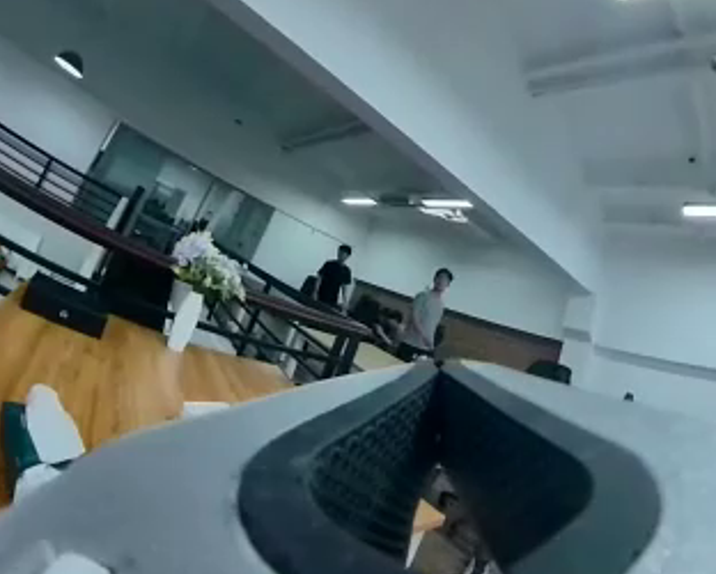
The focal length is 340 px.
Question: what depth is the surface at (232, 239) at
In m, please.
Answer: around 7.207 meters

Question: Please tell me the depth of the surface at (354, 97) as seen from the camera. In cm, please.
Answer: around 175.7 centimeters

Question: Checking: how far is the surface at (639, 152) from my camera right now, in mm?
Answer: around 2743 millimeters

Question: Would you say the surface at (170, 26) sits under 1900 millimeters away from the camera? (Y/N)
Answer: N

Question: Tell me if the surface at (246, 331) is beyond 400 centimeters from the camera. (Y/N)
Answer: N

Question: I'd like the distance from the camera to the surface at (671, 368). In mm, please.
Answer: around 3357 millimeters

